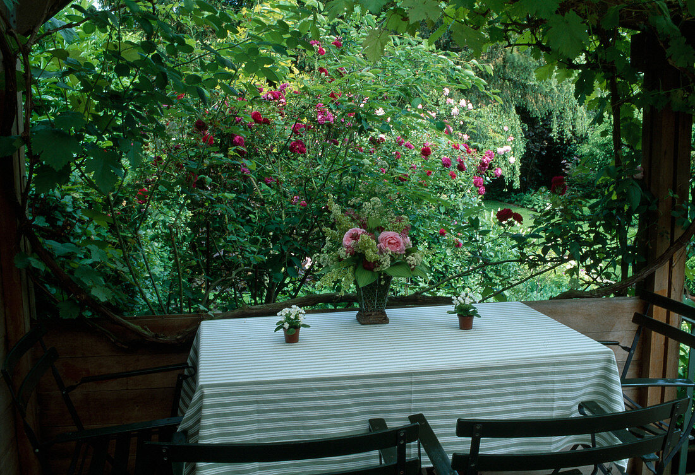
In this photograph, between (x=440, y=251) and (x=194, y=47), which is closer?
(x=194, y=47)

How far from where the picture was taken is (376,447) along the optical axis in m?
1.11

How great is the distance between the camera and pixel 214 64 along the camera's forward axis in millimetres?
1900

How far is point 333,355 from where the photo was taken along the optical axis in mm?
1694

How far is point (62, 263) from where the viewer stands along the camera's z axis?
6.73 feet

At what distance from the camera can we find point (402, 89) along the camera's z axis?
8.01ft

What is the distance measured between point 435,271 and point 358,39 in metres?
1.48

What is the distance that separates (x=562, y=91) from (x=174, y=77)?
595 centimetres

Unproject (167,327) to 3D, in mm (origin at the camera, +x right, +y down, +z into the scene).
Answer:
(-792, 394, 2197)

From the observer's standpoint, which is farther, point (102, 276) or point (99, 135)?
point (102, 276)

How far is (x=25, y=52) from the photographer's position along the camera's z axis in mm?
1598

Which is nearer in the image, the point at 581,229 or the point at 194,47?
the point at 194,47

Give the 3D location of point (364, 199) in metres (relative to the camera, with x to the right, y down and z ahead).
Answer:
(0.08, -0.19, 2.54)

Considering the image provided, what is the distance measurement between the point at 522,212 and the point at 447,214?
3071mm

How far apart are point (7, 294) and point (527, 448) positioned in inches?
77.0

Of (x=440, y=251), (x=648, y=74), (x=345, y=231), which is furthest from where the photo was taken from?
(x=440, y=251)

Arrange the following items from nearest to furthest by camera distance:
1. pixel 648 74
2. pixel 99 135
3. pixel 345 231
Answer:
pixel 99 135
pixel 345 231
pixel 648 74

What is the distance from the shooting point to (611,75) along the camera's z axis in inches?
101

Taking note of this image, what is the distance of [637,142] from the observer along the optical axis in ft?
8.53

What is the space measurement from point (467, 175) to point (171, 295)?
1.98m

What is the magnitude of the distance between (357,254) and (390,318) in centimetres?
36

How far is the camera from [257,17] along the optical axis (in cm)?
215

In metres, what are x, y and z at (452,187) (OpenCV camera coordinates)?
(0.68, -0.33, 3.23)
